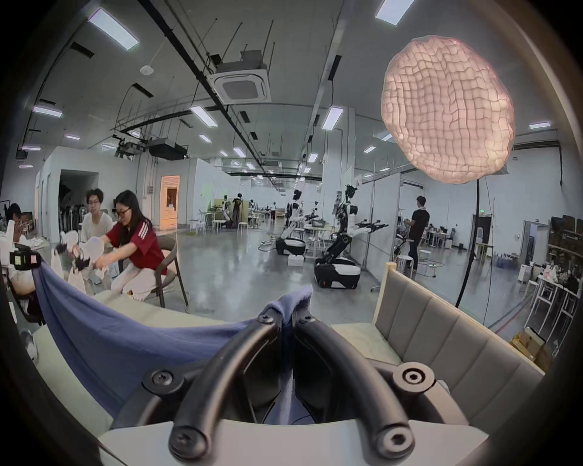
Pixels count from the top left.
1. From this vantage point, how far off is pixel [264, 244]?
3.88 m or so.
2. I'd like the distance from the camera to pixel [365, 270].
It's about 2.61 m away.
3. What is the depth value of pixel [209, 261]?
Around 2.80 m.
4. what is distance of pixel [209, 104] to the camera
Looks like 3.24 m.
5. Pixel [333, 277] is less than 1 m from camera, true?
no
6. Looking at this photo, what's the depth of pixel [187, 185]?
Estimated at 5.09 m.
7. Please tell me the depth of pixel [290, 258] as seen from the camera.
It's 2.93 m away.
